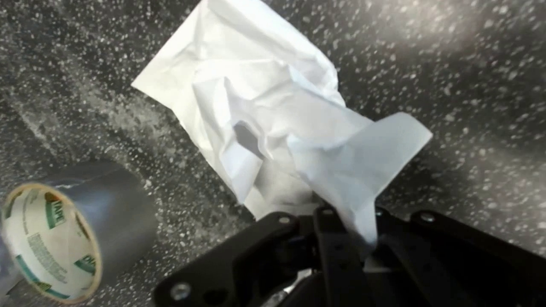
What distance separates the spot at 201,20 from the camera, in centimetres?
About 17.0 centimetres from the camera.
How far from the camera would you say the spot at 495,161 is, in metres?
About 0.144 metres.
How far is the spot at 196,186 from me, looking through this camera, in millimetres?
That's 207 millimetres.
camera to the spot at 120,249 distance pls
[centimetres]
Estimated at 20.0 centimetres.
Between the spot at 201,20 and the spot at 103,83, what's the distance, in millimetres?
Roughly 89 millimetres.
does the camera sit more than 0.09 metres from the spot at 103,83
yes
